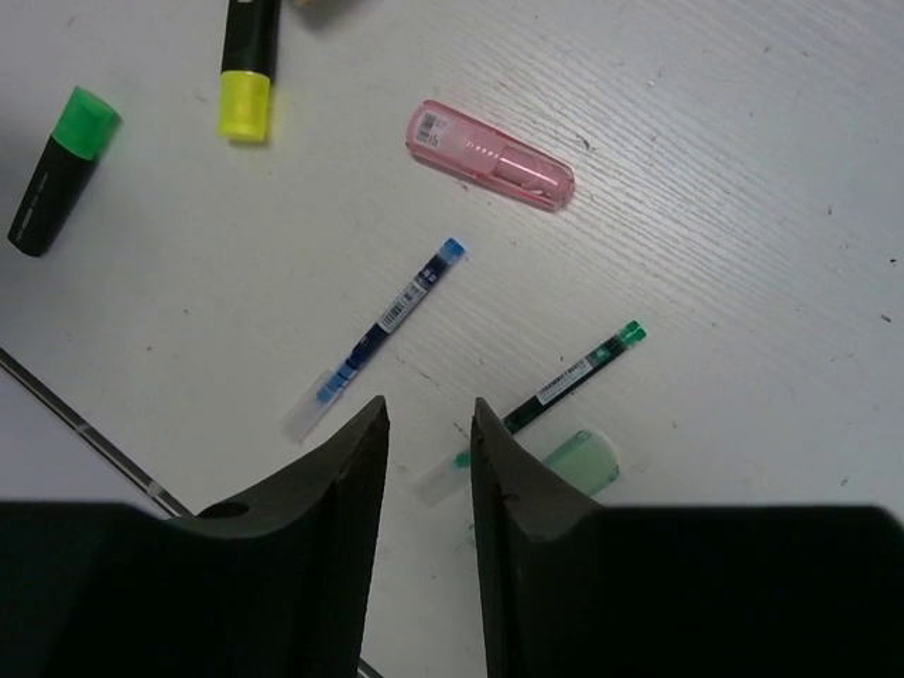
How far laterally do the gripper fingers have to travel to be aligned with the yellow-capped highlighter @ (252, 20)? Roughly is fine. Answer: For the yellow-capped highlighter: 10 cm to the left.
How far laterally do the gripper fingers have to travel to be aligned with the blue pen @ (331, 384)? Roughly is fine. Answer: For the blue pen: 6 cm to the left.
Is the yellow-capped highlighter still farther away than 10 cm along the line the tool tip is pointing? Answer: Yep.
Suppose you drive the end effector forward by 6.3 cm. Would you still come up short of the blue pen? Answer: Yep.
